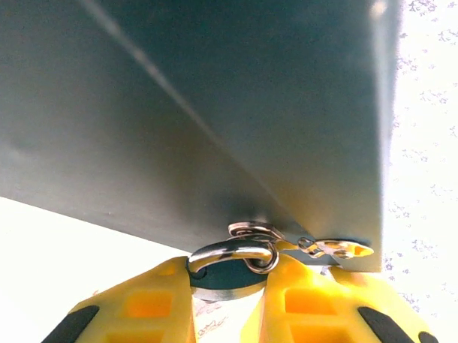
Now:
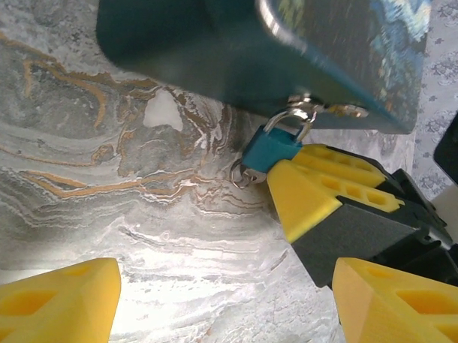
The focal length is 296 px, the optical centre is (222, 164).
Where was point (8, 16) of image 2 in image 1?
out of view
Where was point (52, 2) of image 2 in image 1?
out of view
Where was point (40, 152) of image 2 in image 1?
out of view
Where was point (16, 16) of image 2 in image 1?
out of view
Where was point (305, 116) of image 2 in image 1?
moved
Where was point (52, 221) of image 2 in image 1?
out of view
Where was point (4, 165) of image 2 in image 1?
out of view
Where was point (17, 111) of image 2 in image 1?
out of view
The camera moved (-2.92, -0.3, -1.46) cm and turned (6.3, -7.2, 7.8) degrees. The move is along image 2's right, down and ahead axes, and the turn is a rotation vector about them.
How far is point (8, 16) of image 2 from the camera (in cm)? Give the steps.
Match in image 1: out of view, so can't triangulate
Depth ≈ 8.8 cm
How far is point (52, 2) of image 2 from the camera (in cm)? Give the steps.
Match in image 1: out of view, so can't triangulate
Depth ≈ 9.6 cm
